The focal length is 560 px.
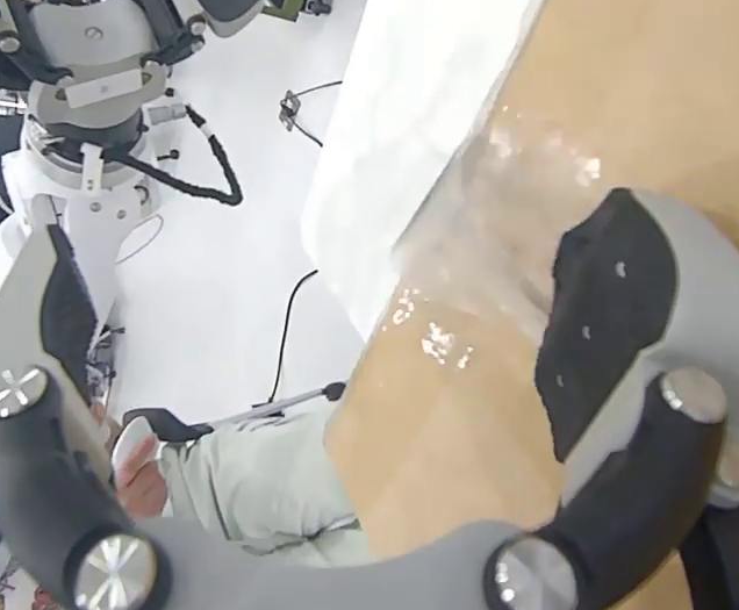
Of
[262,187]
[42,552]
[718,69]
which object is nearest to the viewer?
[42,552]

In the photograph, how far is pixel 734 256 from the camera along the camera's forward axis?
83 millimetres

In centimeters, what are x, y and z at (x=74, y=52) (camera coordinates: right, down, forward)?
(-14.8, -12.2, 24.9)

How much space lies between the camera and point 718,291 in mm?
79

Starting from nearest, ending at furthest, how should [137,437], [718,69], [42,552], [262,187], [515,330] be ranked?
[42,552], [718,69], [515,330], [137,437], [262,187]

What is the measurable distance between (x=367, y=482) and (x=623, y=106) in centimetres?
15.6

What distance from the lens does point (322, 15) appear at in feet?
5.54

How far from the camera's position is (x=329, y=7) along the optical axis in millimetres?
1637

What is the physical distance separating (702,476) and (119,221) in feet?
1.25

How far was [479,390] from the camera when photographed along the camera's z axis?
6.42 inches

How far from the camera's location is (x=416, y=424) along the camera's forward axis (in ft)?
0.62

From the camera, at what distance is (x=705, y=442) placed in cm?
7.1

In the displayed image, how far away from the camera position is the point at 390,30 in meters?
0.43

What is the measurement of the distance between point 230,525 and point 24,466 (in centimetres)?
87.9

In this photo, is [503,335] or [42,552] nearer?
[42,552]

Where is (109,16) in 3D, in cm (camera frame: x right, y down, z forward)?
(-13.6, -14.6, 25.7)

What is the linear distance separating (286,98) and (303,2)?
385 millimetres

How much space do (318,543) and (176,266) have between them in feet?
7.97

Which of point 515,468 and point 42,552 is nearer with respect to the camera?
point 42,552

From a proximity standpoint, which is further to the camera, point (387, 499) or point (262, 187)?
point (262, 187)

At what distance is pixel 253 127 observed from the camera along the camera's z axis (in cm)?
216.6

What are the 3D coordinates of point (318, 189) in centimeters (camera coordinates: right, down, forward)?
(-5.4, -11.4, 54.9)

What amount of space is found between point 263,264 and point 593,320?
2.08 m
